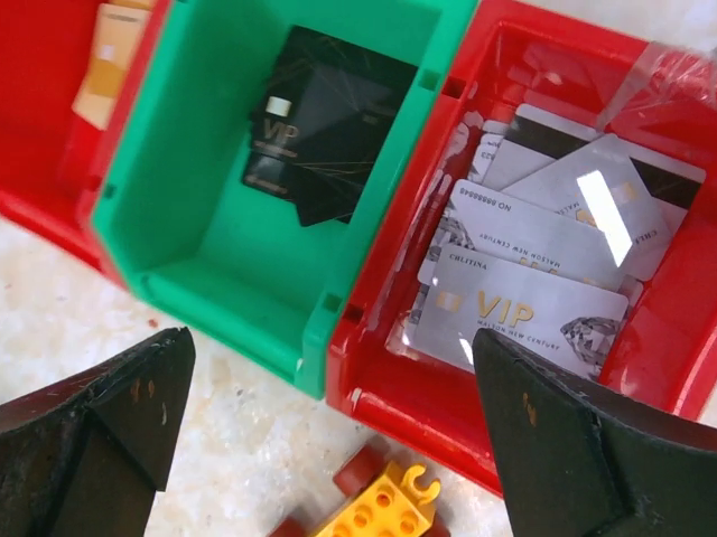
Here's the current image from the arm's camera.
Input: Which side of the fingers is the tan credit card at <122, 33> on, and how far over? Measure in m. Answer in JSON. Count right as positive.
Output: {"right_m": -0.13}
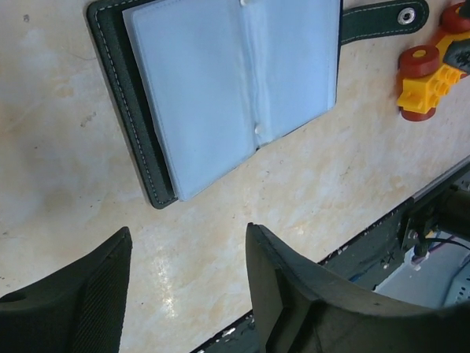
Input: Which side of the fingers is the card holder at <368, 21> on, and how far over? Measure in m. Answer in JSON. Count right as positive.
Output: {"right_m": 0.11}
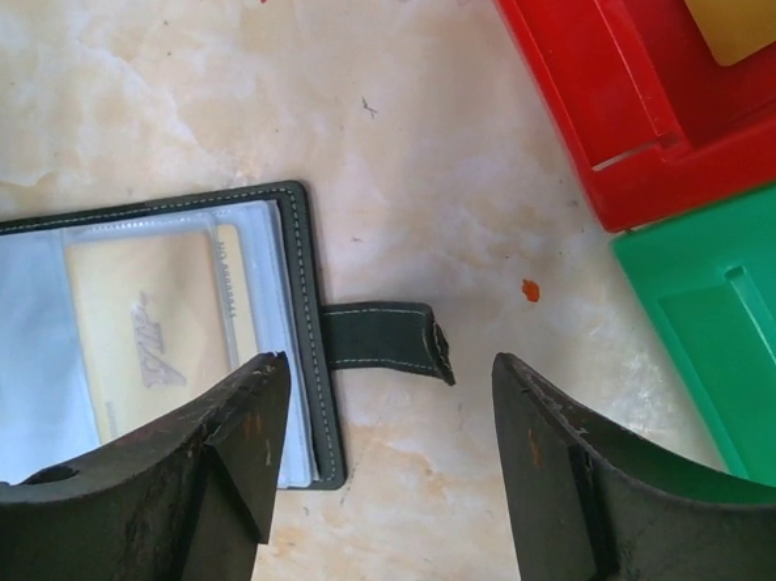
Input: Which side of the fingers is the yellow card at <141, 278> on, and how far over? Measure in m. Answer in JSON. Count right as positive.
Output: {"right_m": -0.08}
